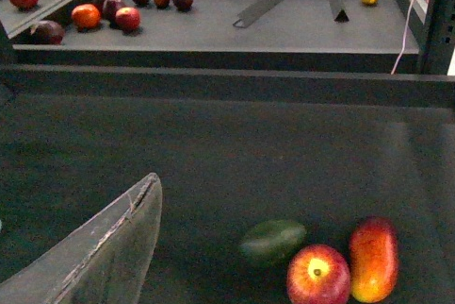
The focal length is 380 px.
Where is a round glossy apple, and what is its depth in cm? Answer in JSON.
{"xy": [317, 282], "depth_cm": 43.9}
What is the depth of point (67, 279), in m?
0.063
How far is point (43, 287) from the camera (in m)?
0.062
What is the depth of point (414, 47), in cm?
98.3
